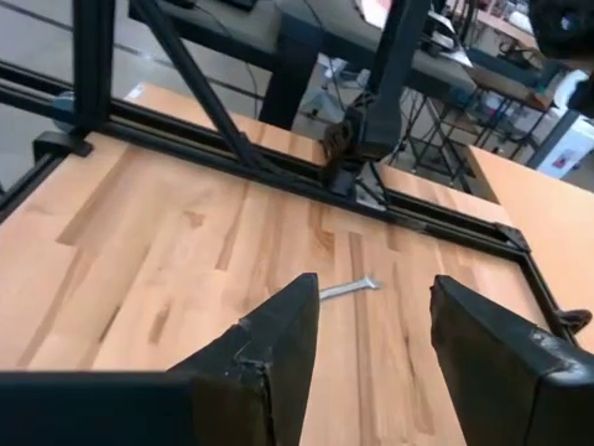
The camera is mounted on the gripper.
In camera coordinates, point (548, 357) has a depth of 6 centimetres.
The depth of point (9, 366) is 34 centimetres.
The z-distance from the camera to point (46, 55) is 215 centimetres.
Of point (384, 364) and point (541, 289), the camera is farther from point (541, 289).
Straight-line distance, point (541, 289) to point (199, 275): 54 centimetres.
From point (548, 357) to point (46, 55) it is 262 centimetres.
Point (248, 278) has a depth from the camera of 47 centimetres.
